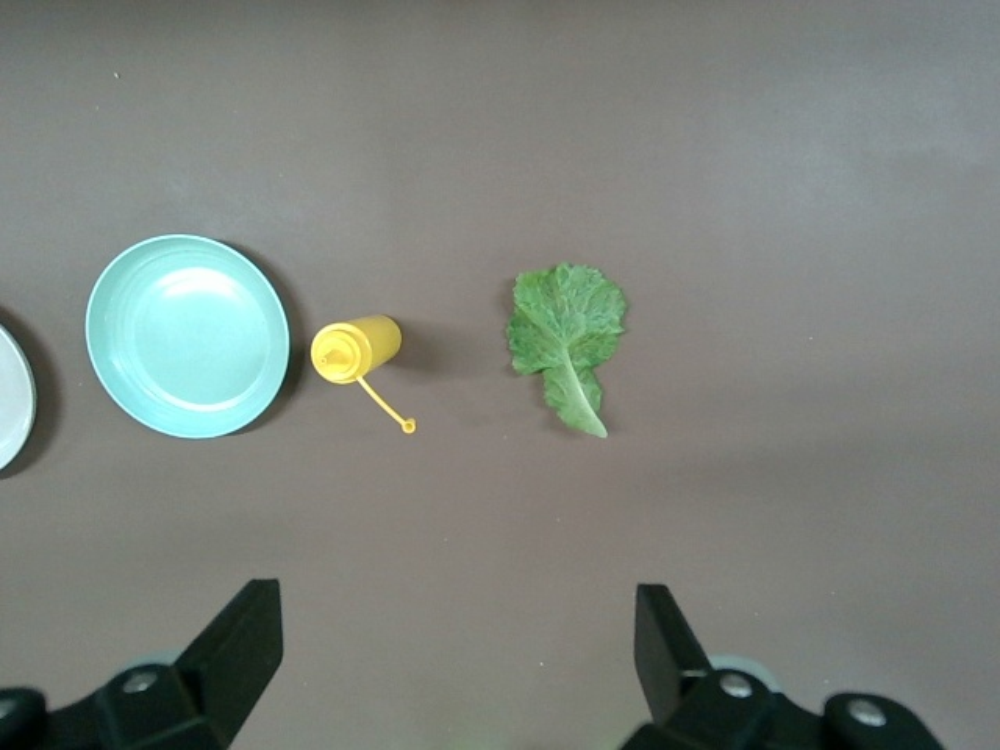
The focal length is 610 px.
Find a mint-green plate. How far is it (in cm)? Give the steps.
Position in the image: (189, 344)
Endpoints: (113, 261), (262, 410)
Size in pixels = √((262 − 113)² + (410 − 261)²) = 211 px
True size ≈ 20.0 cm
Distance from the camera = focal length × true size ÷ size in pixels = 610 × 20.0 ÷ 211 = 57.8 cm
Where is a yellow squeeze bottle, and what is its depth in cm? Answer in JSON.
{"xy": [349, 350], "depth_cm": 45.7}
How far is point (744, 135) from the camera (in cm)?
57.1
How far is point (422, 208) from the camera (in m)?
0.585
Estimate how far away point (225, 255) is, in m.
0.576
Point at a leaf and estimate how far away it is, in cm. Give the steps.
Position in the image: (564, 328)
Endpoints: (553, 407), (574, 266)
Size in pixels = √((574 − 553)² + (407 − 266)²) = 143 px
True size ≈ 13.9 cm
Distance from the camera = focal length × true size ÷ size in pixels = 610 × 13.9 ÷ 143 = 59.3 cm
